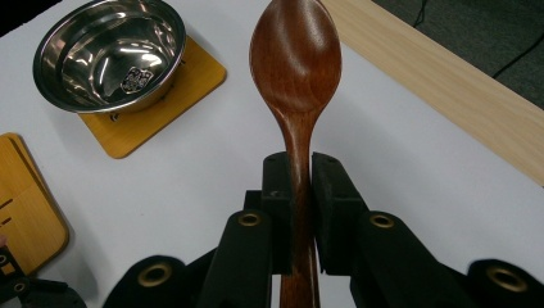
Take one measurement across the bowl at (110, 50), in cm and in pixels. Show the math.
True size ~ 13.2 cm
Edge pixels: (35, 56), (180, 56)
Size in the image = 180 - 35 = 145 px
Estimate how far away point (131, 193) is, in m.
0.247
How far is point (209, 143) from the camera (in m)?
0.262
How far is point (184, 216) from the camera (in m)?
0.237
